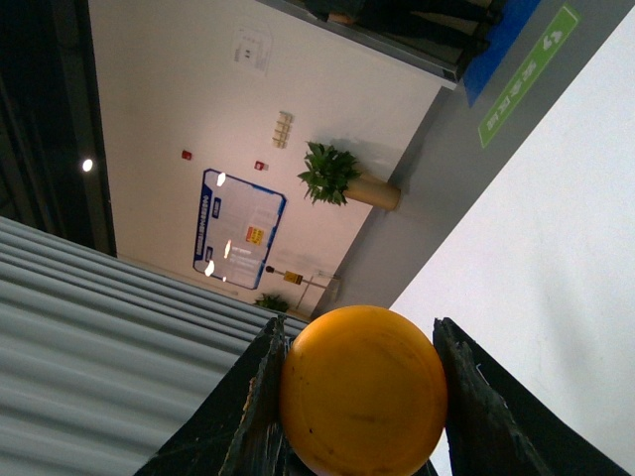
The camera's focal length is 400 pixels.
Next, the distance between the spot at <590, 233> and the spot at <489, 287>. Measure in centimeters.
14.8

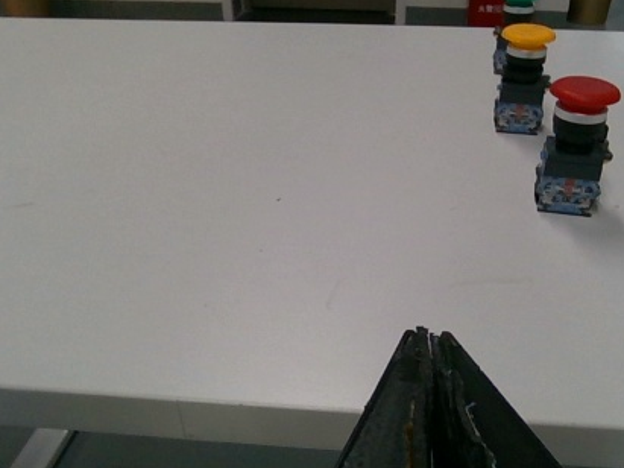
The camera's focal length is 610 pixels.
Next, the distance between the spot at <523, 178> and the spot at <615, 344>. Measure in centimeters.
15.5

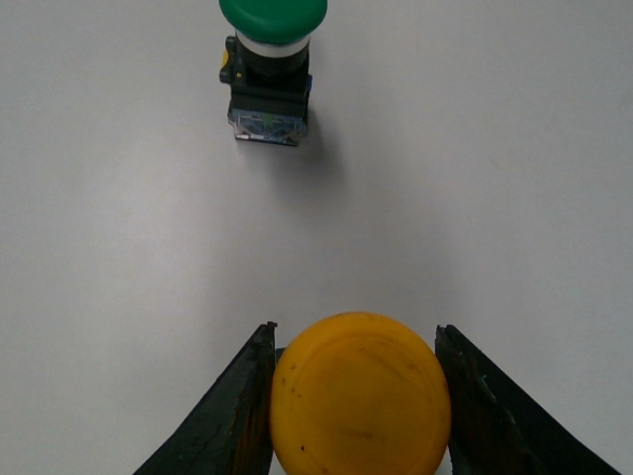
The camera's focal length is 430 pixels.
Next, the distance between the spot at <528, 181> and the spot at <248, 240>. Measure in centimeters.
14.5

